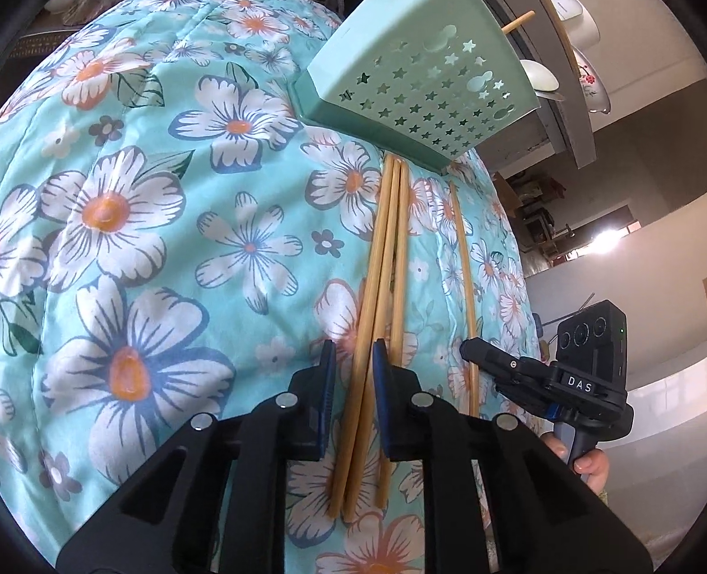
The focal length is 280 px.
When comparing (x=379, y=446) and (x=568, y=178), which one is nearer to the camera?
(x=379, y=446)

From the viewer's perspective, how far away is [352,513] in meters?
0.10

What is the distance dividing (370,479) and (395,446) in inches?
2.63

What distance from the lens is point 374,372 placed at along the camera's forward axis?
10.7cm

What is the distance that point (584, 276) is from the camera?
6.317 ft

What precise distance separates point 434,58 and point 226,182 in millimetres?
147

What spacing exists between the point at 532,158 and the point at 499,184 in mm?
599

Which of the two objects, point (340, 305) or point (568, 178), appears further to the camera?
point (568, 178)

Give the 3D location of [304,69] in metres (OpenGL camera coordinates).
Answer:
(-0.040, 0.173, -0.169)

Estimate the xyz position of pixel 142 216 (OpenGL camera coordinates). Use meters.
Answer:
(-0.078, 0.025, -0.079)

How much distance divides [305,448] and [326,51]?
0.21 meters

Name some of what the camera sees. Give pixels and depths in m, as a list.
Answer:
- mint-green star-holed utensil holder (421, 88): 0.153 m
- turquoise floral cloth (127, 219): 0.074 m

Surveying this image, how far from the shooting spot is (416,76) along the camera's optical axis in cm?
14.1

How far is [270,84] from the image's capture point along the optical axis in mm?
141

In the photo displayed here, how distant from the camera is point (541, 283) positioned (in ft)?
7.61

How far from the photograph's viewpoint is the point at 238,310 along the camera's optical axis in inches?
3.77

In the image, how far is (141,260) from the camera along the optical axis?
74 millimetres

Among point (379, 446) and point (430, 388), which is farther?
point (430, 388)
